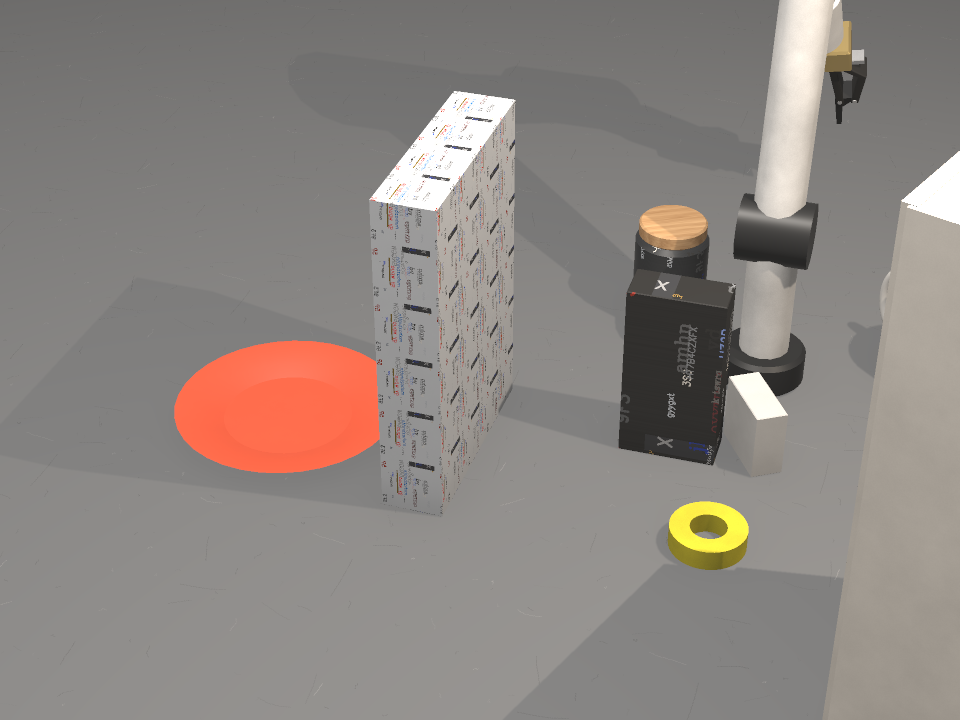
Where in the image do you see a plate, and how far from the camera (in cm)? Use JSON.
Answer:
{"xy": [281, 407], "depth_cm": 165.6}

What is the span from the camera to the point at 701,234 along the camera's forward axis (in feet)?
5.601

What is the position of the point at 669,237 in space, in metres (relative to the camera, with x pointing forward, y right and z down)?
(1.699, 0.182, -0.118)

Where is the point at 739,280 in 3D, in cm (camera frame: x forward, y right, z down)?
(184.5, 27.0, -8.3)

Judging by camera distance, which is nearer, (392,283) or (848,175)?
(392,283)

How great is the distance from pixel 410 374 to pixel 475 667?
0.245m

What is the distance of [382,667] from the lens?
1.381 metres

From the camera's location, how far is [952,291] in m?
1.018

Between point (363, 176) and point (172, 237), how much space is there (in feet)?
0.792

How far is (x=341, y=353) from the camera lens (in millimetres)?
1710

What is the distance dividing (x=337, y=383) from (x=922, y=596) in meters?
0.701

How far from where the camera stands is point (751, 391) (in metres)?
1.572

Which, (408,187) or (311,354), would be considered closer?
(408,187)

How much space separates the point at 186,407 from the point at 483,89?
0.745 meters

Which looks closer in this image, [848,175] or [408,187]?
[408,187]

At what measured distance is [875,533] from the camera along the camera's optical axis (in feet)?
3.737

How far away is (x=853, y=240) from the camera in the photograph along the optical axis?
191.1cm

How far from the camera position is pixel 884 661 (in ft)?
3.892
